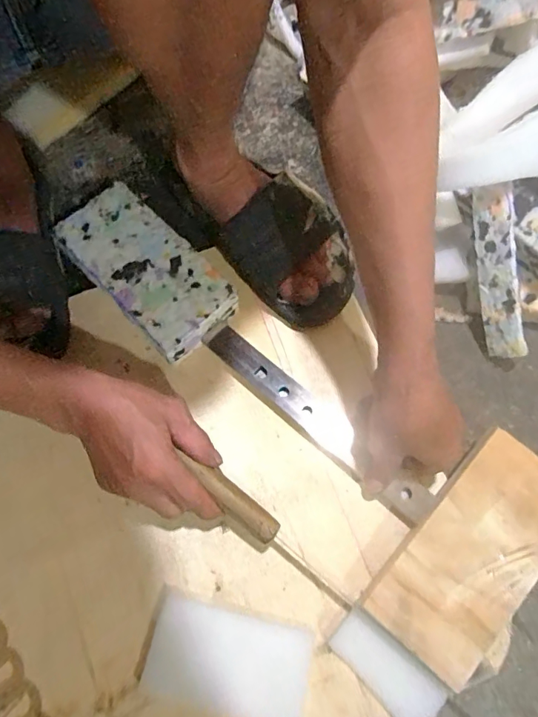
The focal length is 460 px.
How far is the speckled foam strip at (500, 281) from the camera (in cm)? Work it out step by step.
Edges: (492, 185), (507, 358)
Physical span ≈ 16.8 cm
Span in pixels = √((507 − 492)² + (358 − 185)²) = 174 px
Depth = focal length × physical span ÷ span in pixels = 460 × 16.8 ÷ 174 = 44.4 cm
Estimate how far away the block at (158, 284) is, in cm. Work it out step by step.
Edges: (76, 210), (204, 340)
Physical span ≈ 18.8 cm
Span in pixels = √((204 − 76)² + (340 − 210)²) = 182 px
Depth = focal length × physical span ÷ span in pixels = 460 × 18.8 ÷ 182 = 47.5 cm
